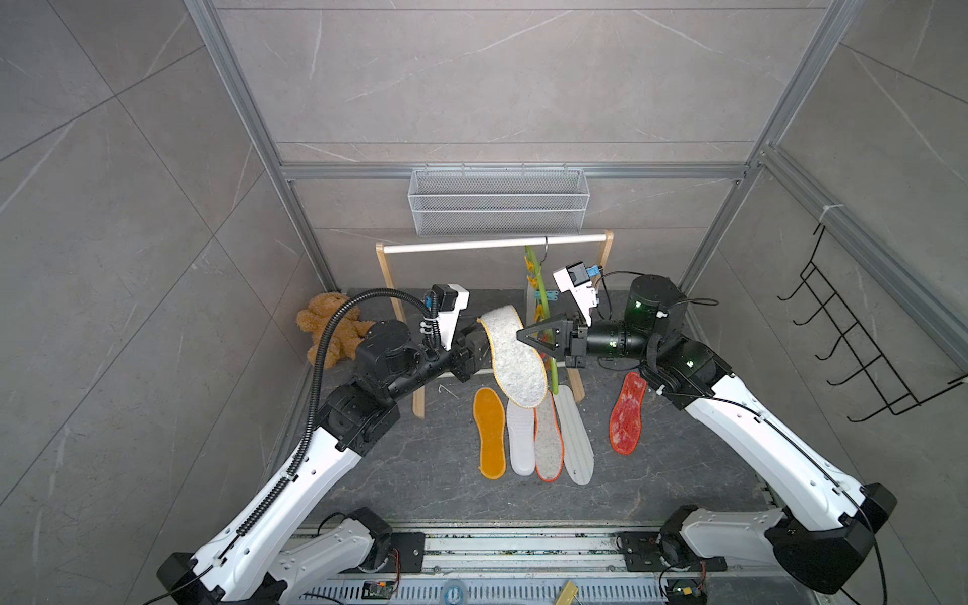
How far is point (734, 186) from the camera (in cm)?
97.4
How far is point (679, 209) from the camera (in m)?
1.056
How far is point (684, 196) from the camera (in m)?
1.006
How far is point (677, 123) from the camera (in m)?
0.867
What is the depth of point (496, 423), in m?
0.926
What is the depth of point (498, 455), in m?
0.875
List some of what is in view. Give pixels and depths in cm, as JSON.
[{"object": "red orange-edged insole", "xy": [626, 423], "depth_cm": 92.5}, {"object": "yellow fuzzy insole", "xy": [489, 410], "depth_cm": 94.6}, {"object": "grey striped insole", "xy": [579, 461], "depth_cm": 87.0}, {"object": "white wire mesh basket", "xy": [562, 204], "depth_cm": 90.5}]
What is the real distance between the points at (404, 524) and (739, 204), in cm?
116.9
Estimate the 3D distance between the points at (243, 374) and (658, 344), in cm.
85.4
